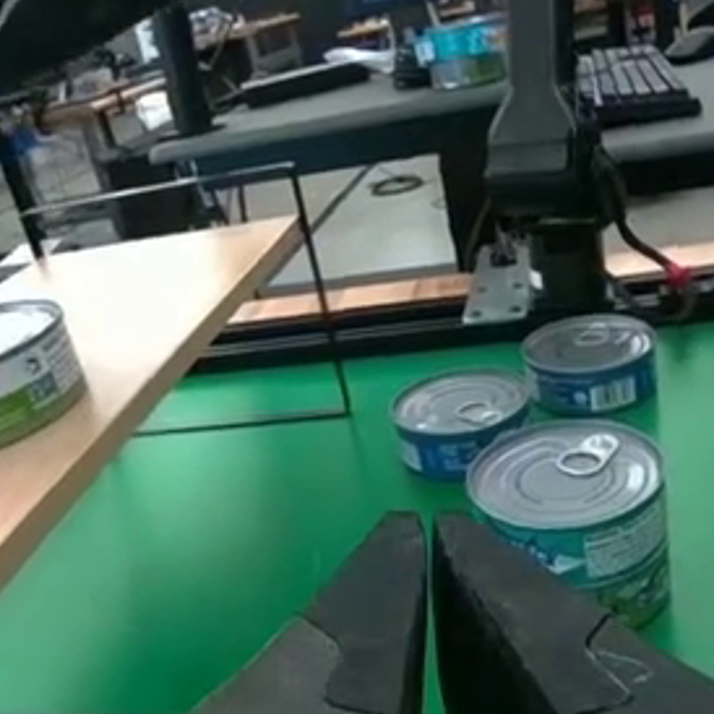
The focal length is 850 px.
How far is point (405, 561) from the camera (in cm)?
8.7
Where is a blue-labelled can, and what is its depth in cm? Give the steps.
Location: (566, 480)
Edge pixels: (505, 437), (666, 552)
Size in pixels = sqrt((666 - 505)^2 + (552 - 437)^2) = 198 px
True size ≈ 8.9 cm
Depth = focal length * true size / size in pixels = 850 * 8.9 / 198 = 38.2 cm
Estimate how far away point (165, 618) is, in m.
0.442
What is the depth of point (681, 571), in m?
0.389
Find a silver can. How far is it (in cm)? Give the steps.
Location: (590, 353)
Edge pixels: (527, 366), (652, 366)
Size in pixels = 652 - 527 = 125 px
True size ≈ 7.7 cm
Depth = focal length * true size / size in pixels = 850 * 7.7 / 125 = 52.4 cm
